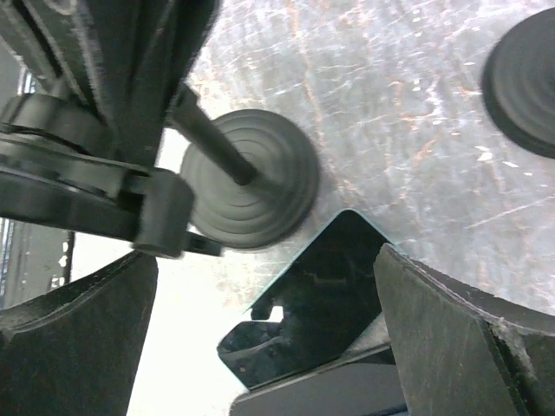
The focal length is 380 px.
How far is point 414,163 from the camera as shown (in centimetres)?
28.1

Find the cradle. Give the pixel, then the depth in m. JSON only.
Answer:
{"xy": [43, 186], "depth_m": 0.073}

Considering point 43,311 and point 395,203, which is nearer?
point 43,311

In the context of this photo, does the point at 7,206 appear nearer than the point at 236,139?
Yes

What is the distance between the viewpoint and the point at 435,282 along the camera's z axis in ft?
0.334

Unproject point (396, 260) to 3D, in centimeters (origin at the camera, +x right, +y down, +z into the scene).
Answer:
(4.0, 1.7, 12.5)

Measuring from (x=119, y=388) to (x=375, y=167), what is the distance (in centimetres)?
23.0

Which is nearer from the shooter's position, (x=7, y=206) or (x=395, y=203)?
(x=7, y=206)

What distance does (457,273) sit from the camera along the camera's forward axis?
26.2cm

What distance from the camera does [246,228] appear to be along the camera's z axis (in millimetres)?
284

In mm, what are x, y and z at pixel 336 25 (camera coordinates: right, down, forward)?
(49, -153, 315)

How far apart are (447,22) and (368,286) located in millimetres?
218

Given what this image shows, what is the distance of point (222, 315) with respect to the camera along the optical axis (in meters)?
0.284

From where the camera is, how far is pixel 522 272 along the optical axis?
255 mm

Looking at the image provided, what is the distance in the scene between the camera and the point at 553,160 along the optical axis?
26.5cm

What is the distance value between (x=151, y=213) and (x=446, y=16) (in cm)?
30.4

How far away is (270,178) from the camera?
0.287 metres

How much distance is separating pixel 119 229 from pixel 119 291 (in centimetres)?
2.6
